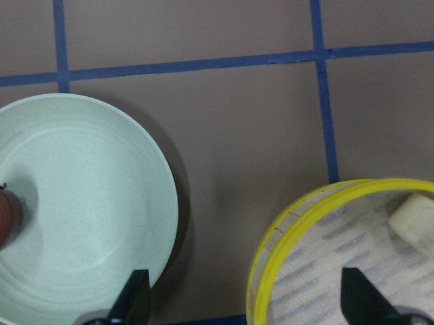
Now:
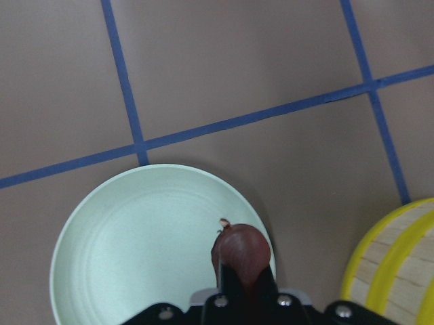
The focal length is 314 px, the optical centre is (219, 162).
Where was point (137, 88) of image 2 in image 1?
[71, 13]
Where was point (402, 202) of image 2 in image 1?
[329, 180]
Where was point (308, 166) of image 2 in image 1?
[239, 127]
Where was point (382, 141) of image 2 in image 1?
[321, 114]
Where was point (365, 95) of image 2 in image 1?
[313, 63]
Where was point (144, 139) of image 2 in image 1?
[69, 68]
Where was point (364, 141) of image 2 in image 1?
[302, 111]
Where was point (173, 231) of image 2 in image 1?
[83, 171]
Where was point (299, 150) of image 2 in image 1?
[232, 109]
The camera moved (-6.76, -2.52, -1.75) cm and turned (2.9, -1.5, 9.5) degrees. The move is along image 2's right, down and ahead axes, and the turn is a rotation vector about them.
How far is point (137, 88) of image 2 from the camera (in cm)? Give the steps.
In image 1: (71, 13)
Lens distortion: small
Without the rotation = (71, 13) rotated by (-2.9, 1.5, -9.5) degrees = (63, 58)
Parallax in x = 63 - 137 = -74 px
Pixels from centre = 63 - 219 = -156 px
Depth = (focal length · move right - pixels from centre · move ahead) / parallax = (314 · (-6.76) - (-156) · (-1.75)) / (-74) = (-2122.64 - 273) / (-74) = -2395.64 / (-74) = 32.4 cm
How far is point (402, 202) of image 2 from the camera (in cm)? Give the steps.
In image 1: (329, 180)
Lens distortion: small
Without the rotation = (329, 180) rotated by (-2.9, 1.5, -9.5) degrees = (341, 177)
Parallax in x = 341 - 402 = -61 px
Pixels from centre = 341 - 219 = 122 px
Depth = (focal length · move right - pixels from centre · move ahead) / parallax = (314 · (-6.76) - 122 · (-1.75)) / (-61) = (-2122.64 - (-213.5)) / (-61) = -1909.14 / (-61) = 31.3 cm
